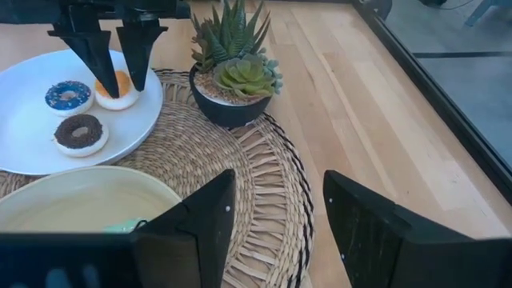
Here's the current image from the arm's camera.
Q1. Suppose the image is cut in two down the middle and only the left piece is saved. Is the blue donut at pixel (68, 94) in the saved piece?
A1. yes

Q2. If a vertical line swept across the image from right to left, which would it hit last: the blue donut at pixel (68, 94) or the plant at pixel (236, 60)?
A2. the blue donut

